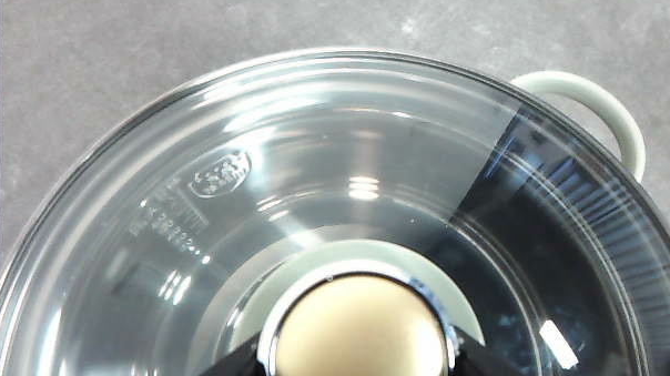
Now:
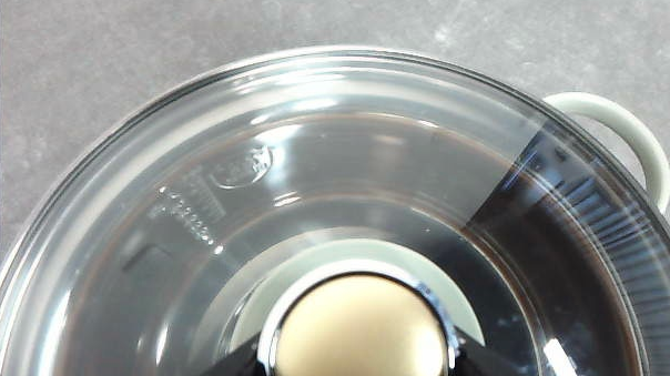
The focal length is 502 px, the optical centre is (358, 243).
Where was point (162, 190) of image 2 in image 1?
[142, 204]
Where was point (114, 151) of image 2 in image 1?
[91, 169]
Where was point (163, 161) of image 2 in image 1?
[141, 175]
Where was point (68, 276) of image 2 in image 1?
[57, 295]
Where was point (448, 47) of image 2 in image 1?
[416, 38]
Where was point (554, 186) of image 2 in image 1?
[535, 169]
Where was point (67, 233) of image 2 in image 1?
[50, 256]
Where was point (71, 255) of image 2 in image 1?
[57, 278]
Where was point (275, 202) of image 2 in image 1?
[258, 207]
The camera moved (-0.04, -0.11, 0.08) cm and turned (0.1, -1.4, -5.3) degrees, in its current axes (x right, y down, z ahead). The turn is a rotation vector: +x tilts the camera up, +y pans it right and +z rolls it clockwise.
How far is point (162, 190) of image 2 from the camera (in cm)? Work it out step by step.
In image 1: (142, 204)
Lens distortion: small
With the camera's turn undone = (142, 204) rotated by (-0.1, 1.4, 5.3) degrees = (161, 186)
Shift in y = 186 - 190 = -4 px, too small to triangulate
Depth by eye: about 16.3 cm
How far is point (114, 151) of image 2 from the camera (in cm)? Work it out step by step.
In image 1: (91, 169)
Lens distortion: small
With the camera's turn undone = (91, 169) rotated by (-0.1, 1.4, 5.3) degrees = (114, 147)
Shift in y = 147 - 151 = -4 px, too small to triangulate
Depth by eye: about 15.3 cm
